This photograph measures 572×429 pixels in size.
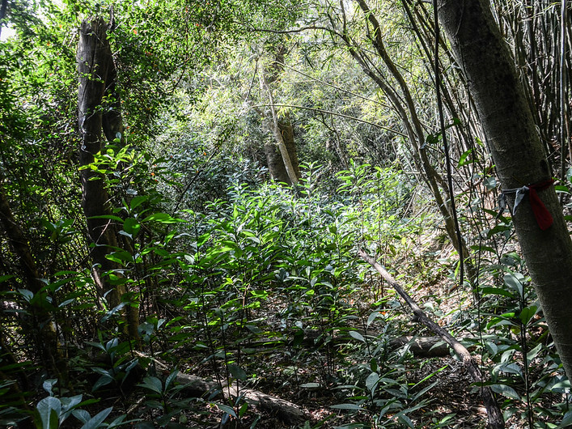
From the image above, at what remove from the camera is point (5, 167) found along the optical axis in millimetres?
2114

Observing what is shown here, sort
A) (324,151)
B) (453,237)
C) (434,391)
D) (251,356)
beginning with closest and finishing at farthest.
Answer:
(434,391) → (251,356) → (453,237) → (324,151)

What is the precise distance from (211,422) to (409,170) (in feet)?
16.0

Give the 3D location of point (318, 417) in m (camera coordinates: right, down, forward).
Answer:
(0.15, 0.95, 1.81)

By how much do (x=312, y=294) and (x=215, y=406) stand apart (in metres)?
0.74

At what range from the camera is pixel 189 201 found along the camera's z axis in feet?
21.4

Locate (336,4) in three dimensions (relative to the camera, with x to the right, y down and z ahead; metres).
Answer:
(0.43, -1.81, 3.34)

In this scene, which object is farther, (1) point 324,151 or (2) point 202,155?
(1) point 324,151

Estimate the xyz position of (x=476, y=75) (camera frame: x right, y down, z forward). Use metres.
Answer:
(0.50, -0.36, 1.01)

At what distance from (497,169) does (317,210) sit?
108 inches

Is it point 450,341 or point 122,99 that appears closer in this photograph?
point 450,341

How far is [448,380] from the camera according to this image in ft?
6.46

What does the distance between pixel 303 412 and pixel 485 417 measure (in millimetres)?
778

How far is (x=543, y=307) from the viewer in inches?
40.6

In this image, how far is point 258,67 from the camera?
23.2 feet

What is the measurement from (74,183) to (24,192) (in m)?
0.81

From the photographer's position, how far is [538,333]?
2.10 metres

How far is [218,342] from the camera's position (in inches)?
93.1

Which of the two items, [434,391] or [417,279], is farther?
[417,279]

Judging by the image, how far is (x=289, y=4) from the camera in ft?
14.3

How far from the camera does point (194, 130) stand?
7366 mm

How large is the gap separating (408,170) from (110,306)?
4708mm

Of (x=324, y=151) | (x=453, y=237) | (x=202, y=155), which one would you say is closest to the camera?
(x=453, y=237)
